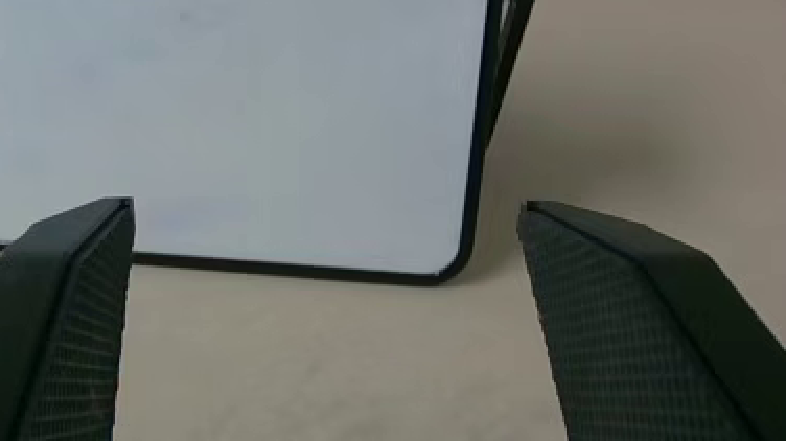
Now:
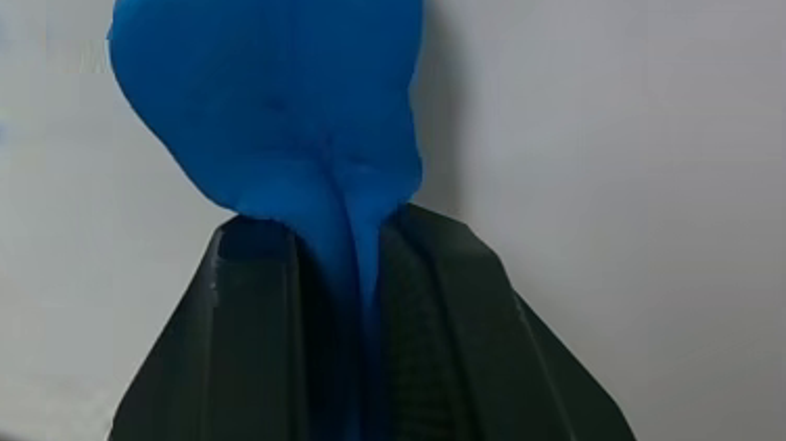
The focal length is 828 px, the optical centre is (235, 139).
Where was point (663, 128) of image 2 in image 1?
out of view
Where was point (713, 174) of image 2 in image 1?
out of view
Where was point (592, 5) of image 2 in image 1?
out of view
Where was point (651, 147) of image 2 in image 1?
out of view
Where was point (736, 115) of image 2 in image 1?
out of view
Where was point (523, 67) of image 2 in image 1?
out of view
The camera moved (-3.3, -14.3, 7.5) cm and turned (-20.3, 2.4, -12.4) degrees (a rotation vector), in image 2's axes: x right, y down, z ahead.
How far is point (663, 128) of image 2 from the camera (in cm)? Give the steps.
Match in image 1: out of view, so can't triangulate
Depth by eye ≈ 10.0 cm
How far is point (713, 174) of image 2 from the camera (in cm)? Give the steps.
Match in image 1: out of view, so can't triangulate
Depth by eye ≈ 10.2 cm
